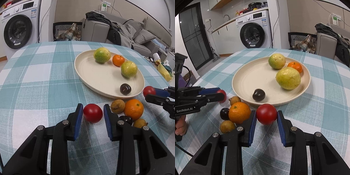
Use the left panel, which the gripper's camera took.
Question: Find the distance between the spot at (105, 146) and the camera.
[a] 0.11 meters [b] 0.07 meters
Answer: [a] 0.11 meters

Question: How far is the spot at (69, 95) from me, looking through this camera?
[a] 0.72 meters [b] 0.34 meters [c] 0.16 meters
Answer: [c] 0.16 meters

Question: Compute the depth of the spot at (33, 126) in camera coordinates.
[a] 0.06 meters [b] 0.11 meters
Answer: [b] 0.11 meters

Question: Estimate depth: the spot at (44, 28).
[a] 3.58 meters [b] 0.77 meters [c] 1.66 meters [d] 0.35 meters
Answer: [b] 0.77 meters

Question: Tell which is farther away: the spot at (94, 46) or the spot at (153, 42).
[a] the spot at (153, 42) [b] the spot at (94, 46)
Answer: [a] the spot at (153, 42)

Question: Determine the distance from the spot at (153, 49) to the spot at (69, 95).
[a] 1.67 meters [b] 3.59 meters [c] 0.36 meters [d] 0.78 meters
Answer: [a] 1.67 meters

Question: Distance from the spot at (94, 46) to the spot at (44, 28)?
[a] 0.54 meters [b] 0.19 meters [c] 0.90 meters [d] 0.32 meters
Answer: [c] 0.90 meters

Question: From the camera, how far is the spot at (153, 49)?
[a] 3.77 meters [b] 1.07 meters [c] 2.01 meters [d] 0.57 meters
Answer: [b] 1.07 meters

